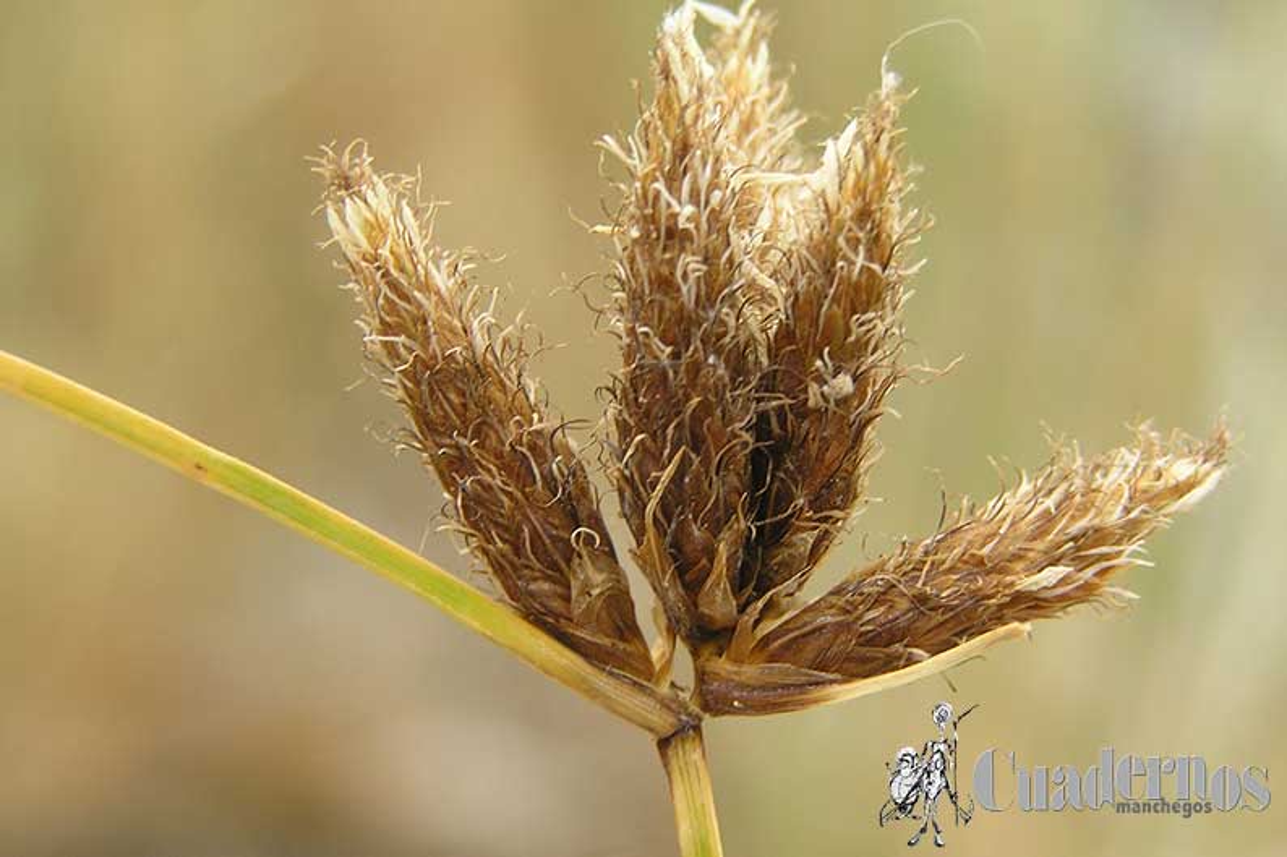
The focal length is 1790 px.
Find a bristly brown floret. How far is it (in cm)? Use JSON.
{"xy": [478, 418], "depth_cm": 5.6}
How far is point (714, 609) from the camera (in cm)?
5.6
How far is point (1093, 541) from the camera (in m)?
0.057
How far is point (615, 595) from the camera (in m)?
0.056
